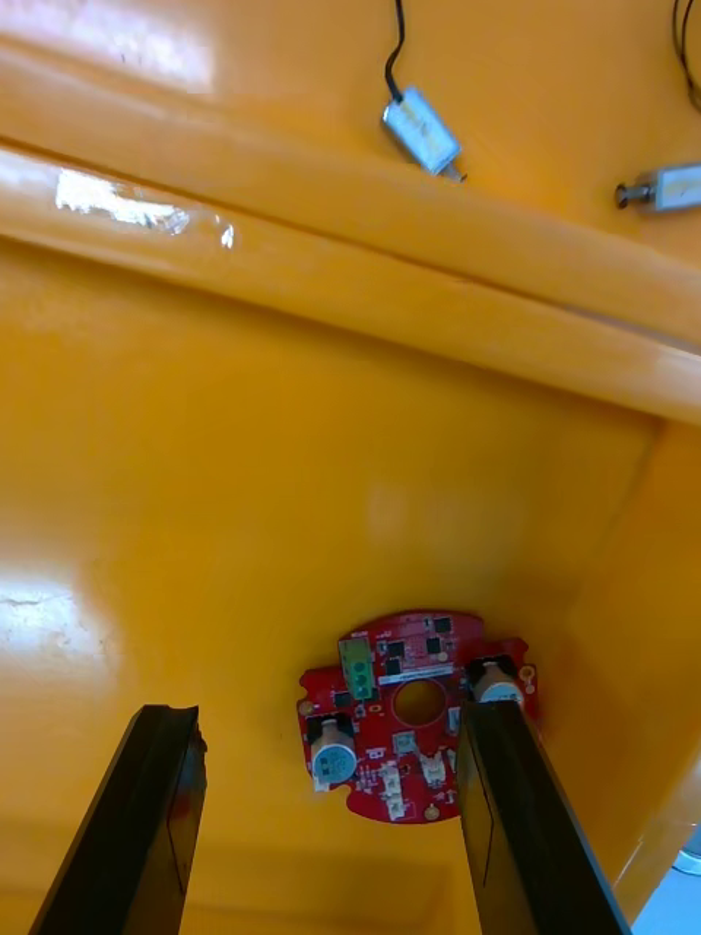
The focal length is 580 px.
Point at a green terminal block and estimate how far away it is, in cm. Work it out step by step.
Location: (357, 661)
Edge pixels: (352, 638), (364, 700)
Span in the image = √((364 - 352)² + (700 - 638)²) = 63 px
True span ≈ 2.2 cm
Depth = focal length × true span / span in the image = 580 × 2.2 / 63 = 20.3 cm
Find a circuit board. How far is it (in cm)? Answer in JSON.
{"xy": [364, 722], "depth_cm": 21.4}
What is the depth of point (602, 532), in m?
0.21
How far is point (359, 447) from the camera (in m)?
0.19
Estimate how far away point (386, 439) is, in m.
0.19
